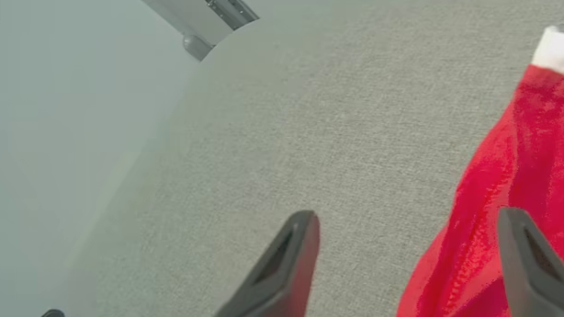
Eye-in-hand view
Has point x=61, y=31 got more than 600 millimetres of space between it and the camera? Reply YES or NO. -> YES
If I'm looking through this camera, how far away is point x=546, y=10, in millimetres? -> Around 268 millimetres
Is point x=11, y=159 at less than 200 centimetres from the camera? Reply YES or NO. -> YES
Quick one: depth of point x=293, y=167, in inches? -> Around 13.8 inches
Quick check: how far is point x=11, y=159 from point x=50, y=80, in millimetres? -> Around 142 millimetres
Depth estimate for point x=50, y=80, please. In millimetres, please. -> Around 847 millimetres
